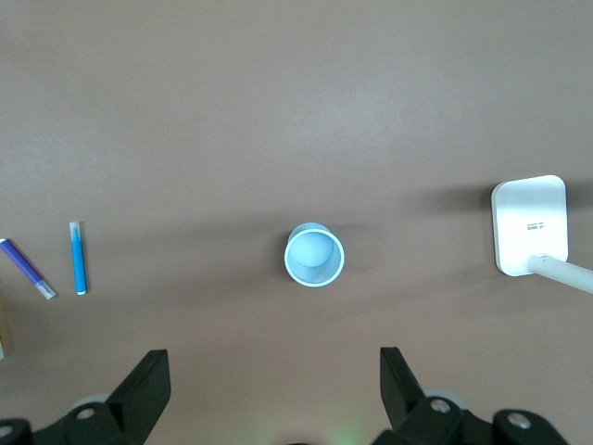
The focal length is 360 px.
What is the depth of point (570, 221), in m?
0.62
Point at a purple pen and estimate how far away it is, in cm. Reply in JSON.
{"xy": [27, 266], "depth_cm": 63.2}
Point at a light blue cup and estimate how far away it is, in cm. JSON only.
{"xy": [315, 253], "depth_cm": 62.0}
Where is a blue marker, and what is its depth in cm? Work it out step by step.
Location: (80, 257)
Edge pixels: (74, 222), (81, 293)
Apparent size = √((81 − 74)² + (293 − 222)²) = 71 px
Actual size ≈ 13.0 cm
Depth = focal length × actual size ÷ apparent size = 360 × 13.0 ÷ 71 = 65.9 cm
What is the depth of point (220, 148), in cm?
60.4
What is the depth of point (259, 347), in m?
0.66
